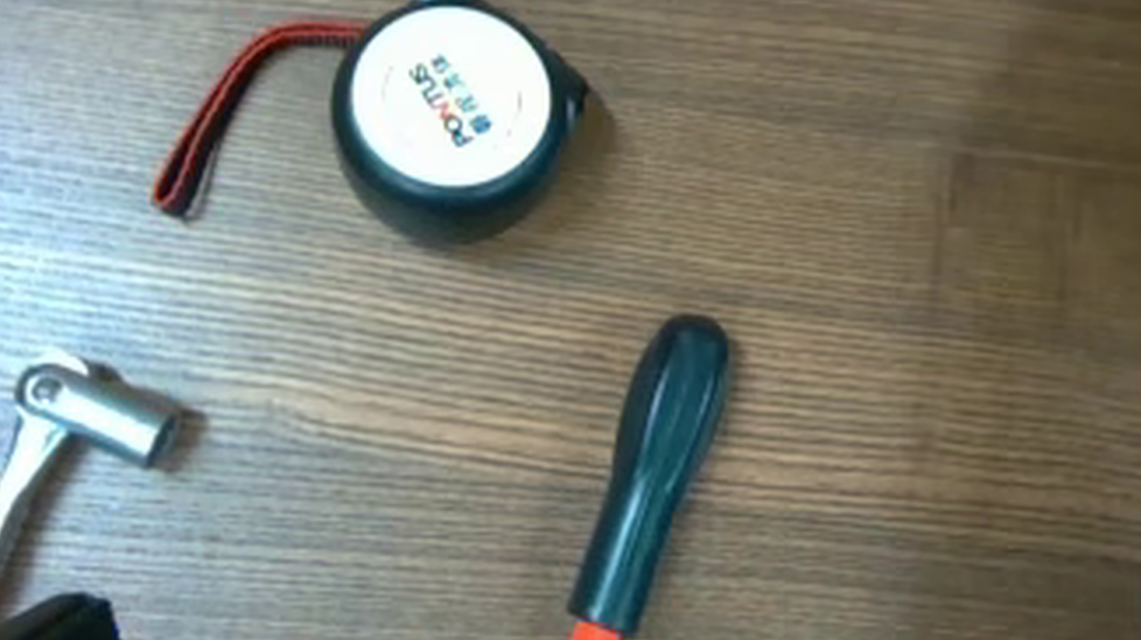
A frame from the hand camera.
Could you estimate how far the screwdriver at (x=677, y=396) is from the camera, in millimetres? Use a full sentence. Relative to the camera, the screwdriver at (x=677, y=396) sits at a depth of 268 millimetres.
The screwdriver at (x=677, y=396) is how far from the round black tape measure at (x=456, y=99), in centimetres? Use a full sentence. The distance of the round black tape measure at (x=456, y=99) from the screwdriver at (x=677, y=396) is about 9 centimetres.
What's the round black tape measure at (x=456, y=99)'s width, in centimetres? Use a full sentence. To fit around the round black tape measure at (x=456, y=99), the fingers should spread 5 centimetres.
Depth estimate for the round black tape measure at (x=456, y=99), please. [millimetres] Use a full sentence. Measured from the camera, the round black tape measure at (x=456, y=99) is 256 millimetres away.
